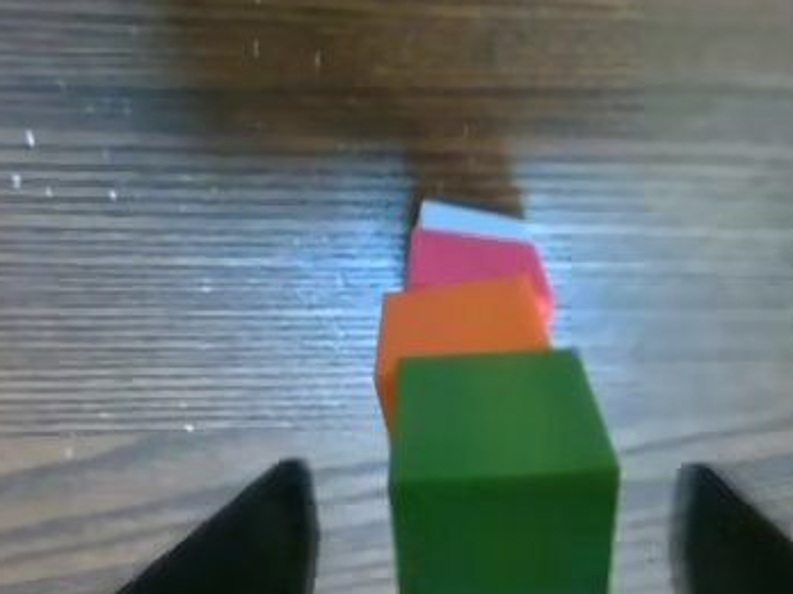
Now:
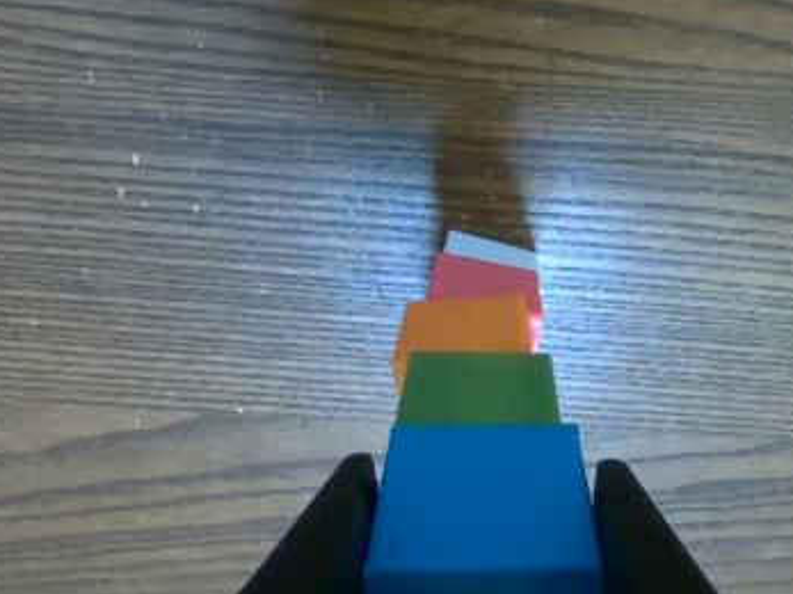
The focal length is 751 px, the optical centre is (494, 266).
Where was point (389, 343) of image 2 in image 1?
[361, 339]
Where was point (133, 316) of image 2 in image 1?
[49, 329]
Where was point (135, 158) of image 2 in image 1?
[30, 138]
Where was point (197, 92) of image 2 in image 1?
[100, 51]
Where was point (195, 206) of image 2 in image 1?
[112, 192]
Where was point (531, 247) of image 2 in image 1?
[520, 215]
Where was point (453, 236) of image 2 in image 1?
[428, 207]
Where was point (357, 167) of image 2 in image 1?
[307, 133]
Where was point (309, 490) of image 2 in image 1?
hidden
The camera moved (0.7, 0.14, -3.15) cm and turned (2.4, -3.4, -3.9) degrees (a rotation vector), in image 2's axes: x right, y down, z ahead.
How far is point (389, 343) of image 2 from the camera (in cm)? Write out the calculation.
Match in image 1: (361, 339)
Lens distortion: small
Corrected for the turn = (361, 339) rotated by (-2.4, 3.4, 3.9) degrees = (400, 362)
Disparity in y = 362 - 343 = 19 px
Pixels from centre = 362 - 266 = 96 px
Depth = (focal length * move down - pixels from centre * move ahead) / disparity = (751 * 0.14 - 96 * (-3.15)) / 19 = (105.14 - (-302.4)) / 19 = 407.54 / 19 = 21.4 cm
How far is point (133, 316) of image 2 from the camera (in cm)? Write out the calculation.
Match in image 1: (49, 329)
Lens distortion: small
Corrected for the turn = (49, 329) rotated by (-2.4, 3.4, 3.9) degrees = (102, 330)
Disparity in x = 102 - 133 = -31 px
Pixels from centre = 102 - 494 = -392 px
Depth = (focal length * move right - pixels from centre * move ahead) / disparity = (751 * 0.7 - (-392) * (-3.15)) / (-31) = (525.7 - 1234.8) / (-31) = -709.1 / (-31) = 22.9 cm
